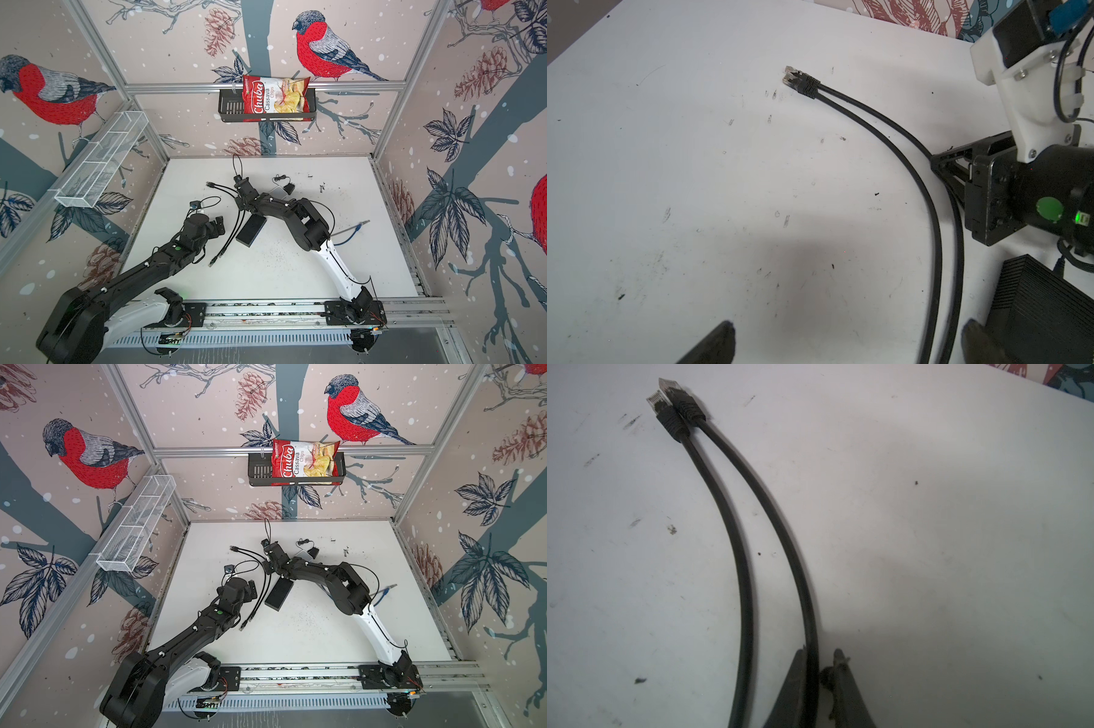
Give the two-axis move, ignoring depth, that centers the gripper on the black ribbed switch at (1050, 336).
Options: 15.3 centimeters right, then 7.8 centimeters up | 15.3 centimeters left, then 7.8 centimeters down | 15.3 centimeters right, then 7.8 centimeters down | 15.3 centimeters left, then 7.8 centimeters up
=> 15.3 centimeters right, then 7.8 centimeters down
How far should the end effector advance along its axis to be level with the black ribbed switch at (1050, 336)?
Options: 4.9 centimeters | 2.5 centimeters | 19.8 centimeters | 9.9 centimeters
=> 4.9 centimeters
